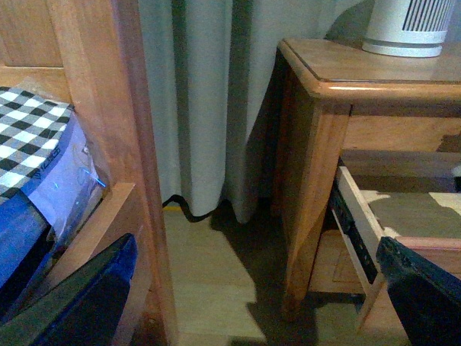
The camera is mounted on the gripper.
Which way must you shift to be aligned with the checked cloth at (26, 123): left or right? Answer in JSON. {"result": "left"}
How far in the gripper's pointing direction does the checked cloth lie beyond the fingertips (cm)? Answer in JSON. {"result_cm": 17.2}
